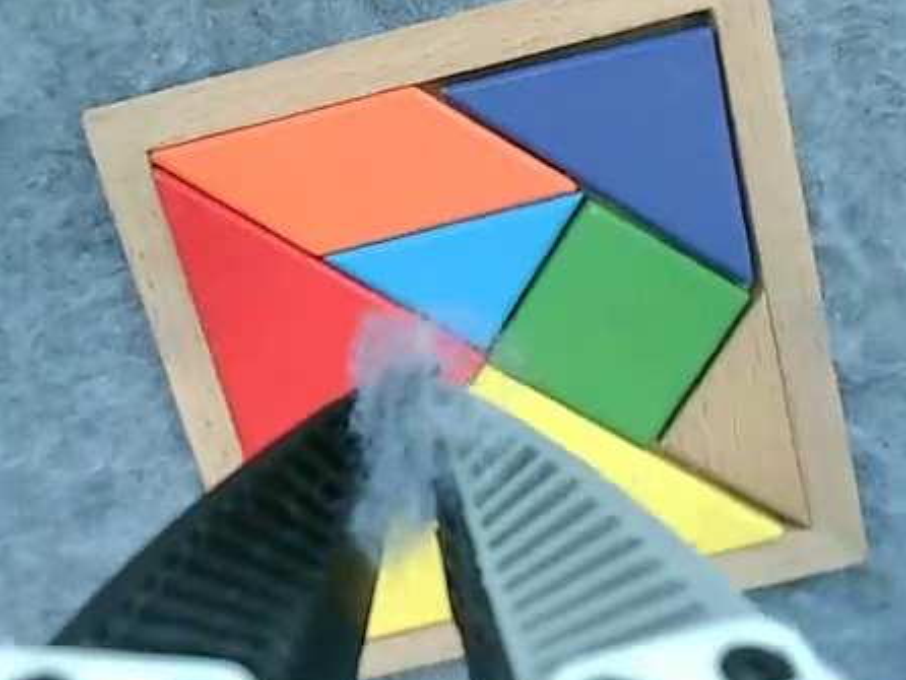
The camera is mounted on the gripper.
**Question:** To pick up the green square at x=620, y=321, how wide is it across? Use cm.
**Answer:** approximately 3.5cm

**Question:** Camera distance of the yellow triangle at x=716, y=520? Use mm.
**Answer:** approximately 172mm

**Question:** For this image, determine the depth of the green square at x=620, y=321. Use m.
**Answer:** approximately 0.165m

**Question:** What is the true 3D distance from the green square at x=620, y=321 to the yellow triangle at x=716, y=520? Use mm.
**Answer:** approximately 43mm

